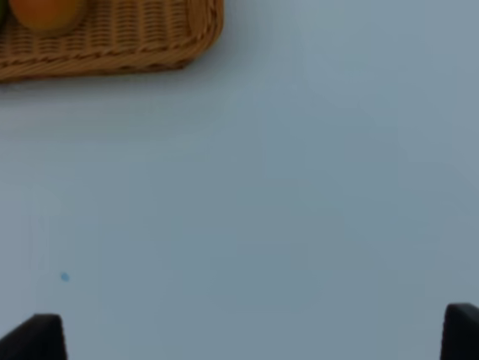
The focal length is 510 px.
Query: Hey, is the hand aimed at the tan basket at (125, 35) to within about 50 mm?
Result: no
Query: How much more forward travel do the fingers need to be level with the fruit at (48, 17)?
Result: 372 mm
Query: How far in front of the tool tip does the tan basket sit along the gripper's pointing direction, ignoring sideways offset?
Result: 390 mm
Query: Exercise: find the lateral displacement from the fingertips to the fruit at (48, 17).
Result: left by 153 mm
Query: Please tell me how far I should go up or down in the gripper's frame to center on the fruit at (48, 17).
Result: up by 50 mm
